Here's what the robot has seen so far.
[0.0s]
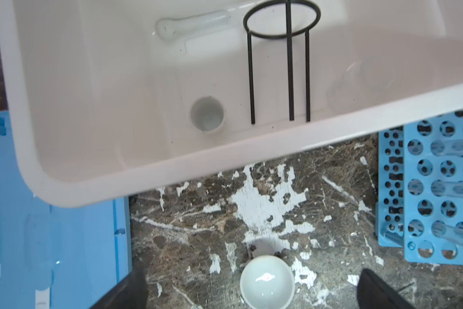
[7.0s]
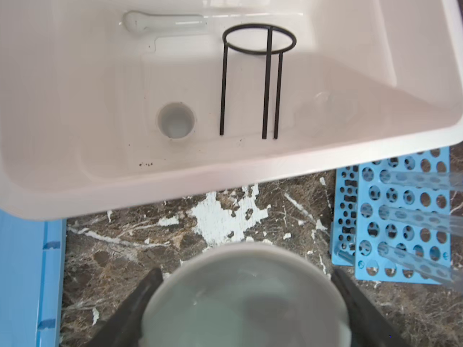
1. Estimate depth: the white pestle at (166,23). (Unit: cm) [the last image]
Looks like 31.7 centimetres.
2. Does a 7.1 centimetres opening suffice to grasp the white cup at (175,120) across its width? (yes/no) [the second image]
yes
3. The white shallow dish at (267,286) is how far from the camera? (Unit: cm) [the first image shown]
26.8 centimetres, roughly.
